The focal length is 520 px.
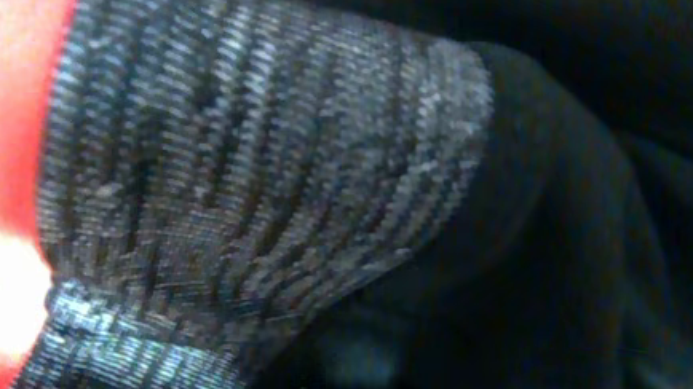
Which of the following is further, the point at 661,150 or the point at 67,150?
the point at 661,150

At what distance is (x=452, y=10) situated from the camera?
77 mm

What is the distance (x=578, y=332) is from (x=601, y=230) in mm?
20

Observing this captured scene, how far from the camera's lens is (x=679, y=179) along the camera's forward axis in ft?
0.27

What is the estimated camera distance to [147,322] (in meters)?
0.07

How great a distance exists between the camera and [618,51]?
7.6cm

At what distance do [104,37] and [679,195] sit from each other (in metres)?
0.08

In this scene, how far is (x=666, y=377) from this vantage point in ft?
0.30

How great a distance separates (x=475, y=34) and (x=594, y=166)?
27mm

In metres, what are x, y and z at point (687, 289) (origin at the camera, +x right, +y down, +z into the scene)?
(0.058, 0.016, 0.087)

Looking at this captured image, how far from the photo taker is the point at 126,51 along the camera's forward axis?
0.174 feet

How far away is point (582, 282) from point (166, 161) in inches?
2.63

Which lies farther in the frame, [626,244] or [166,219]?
[626,244]

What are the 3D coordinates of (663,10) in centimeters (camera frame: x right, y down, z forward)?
(4.4, -2.6, 7.4)

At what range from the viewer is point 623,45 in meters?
0.07

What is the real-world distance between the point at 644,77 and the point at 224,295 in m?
0.07

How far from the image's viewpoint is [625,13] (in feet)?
0.24

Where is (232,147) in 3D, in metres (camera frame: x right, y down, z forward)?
(-0.012, -0.005, 0.056)

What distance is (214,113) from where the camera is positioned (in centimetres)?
5.5
